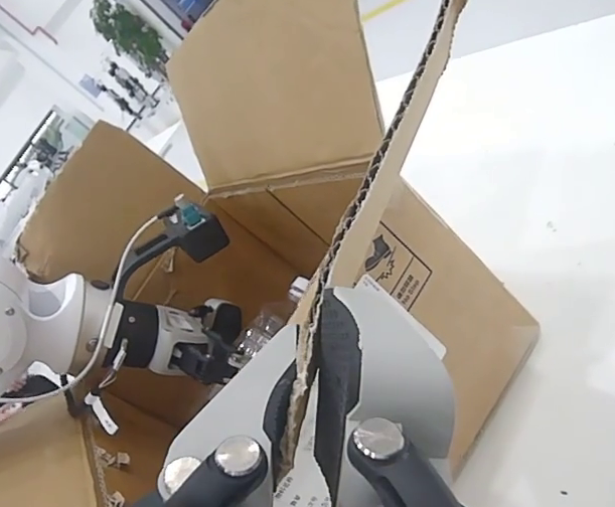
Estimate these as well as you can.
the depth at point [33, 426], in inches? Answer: 13.1 inches or so.
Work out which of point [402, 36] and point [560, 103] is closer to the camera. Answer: Going with point [560, 103].
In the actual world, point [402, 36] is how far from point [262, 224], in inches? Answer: Just about 104.0 inches.
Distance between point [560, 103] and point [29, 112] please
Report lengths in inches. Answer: That's roughly 317.4 inches.
